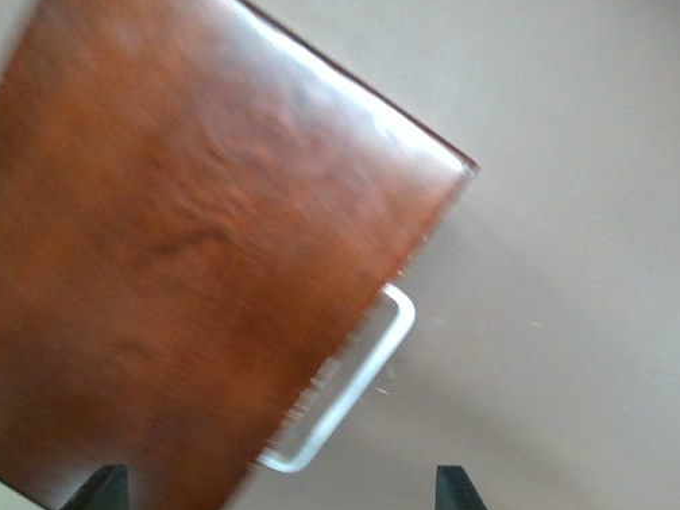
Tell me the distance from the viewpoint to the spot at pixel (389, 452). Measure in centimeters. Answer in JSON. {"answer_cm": 54.6}
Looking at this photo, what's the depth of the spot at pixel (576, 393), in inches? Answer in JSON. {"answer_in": 21.0}
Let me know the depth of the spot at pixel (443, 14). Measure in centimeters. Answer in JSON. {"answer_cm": 48.4}
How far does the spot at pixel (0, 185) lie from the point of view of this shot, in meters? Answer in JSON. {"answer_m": 0.300}
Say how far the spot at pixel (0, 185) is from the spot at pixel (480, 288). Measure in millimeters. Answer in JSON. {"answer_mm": 411}
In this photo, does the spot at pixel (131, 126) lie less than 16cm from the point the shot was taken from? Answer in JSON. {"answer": false}
